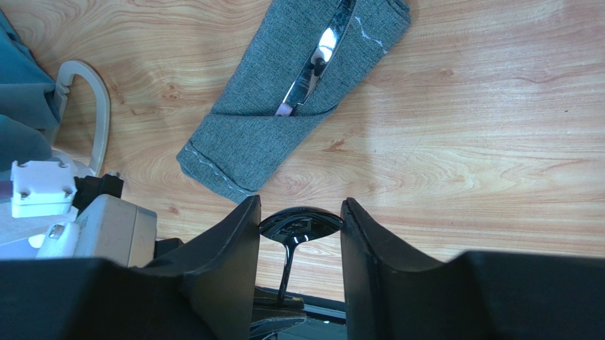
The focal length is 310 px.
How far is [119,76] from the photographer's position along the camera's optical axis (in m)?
0.363

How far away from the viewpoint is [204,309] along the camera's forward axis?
0.197 feet

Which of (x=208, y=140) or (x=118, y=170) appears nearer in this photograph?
(x=208, y=140)

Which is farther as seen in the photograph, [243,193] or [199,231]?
[199,231]

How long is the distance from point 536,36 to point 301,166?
0.697 feet

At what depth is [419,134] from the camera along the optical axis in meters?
0.259

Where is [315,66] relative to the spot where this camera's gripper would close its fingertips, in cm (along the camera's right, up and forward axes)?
(1.5, 10.1, 10.0)

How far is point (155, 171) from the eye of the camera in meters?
0.410

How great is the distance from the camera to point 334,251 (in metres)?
0.348

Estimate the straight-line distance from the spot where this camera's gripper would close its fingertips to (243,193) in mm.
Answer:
193

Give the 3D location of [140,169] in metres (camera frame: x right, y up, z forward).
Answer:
(-0.219, -0.001, 0.420)

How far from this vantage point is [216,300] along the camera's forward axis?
0.220 ft

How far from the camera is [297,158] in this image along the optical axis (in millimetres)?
315

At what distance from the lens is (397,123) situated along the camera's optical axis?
261 millimetres

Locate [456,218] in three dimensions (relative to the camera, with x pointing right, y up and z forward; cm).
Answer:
(14.4, -4.5, 27.7)

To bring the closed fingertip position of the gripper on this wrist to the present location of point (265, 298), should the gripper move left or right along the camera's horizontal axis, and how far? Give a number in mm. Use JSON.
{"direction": "left", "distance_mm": 23}

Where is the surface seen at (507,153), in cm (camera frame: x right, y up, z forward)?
(16.5, 1.2, 23.9)

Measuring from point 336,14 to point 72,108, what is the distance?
1.304ft

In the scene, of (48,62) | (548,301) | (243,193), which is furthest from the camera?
(48,62)

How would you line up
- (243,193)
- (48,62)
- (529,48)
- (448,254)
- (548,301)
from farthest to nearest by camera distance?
(48,62)
(243,193)
(448,254)
(529,48)
(548,301)

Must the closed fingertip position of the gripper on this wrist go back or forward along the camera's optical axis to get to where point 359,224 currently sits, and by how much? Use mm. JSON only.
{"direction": "back", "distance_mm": 45}

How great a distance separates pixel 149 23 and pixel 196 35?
0.060m

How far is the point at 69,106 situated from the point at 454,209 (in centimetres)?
50.1

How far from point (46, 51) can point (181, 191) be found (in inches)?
9.94

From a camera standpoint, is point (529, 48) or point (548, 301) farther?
point (529, 48)

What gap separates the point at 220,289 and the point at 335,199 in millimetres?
255

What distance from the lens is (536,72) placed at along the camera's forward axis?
211 mm
